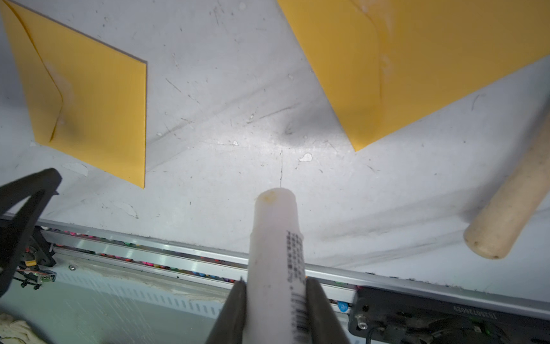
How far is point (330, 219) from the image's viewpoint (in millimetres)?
182

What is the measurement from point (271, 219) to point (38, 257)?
408mm

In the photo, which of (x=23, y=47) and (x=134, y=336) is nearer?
(x=23, y=47)

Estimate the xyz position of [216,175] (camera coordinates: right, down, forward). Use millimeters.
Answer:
(-50, 2, 183)

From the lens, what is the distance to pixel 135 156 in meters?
0.189

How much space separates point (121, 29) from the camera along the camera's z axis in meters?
0.140

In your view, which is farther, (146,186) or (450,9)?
(146,186)

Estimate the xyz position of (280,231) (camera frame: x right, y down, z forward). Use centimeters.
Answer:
(0.2, 2.3, 9.1)

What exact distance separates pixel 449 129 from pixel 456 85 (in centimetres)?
2.5

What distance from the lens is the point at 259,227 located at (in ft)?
0.314

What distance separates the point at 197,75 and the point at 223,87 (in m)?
0.020

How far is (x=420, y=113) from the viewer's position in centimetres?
12.8

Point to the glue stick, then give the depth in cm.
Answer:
(275, 233), 9.0 cm

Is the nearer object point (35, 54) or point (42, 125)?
point (35, 54)

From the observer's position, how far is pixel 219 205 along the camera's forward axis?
0.198m

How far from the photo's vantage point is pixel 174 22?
0.432 ft

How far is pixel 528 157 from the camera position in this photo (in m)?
0.118

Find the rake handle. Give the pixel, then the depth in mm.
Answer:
[518,187], 121 mm

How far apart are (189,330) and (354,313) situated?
0.264 meters
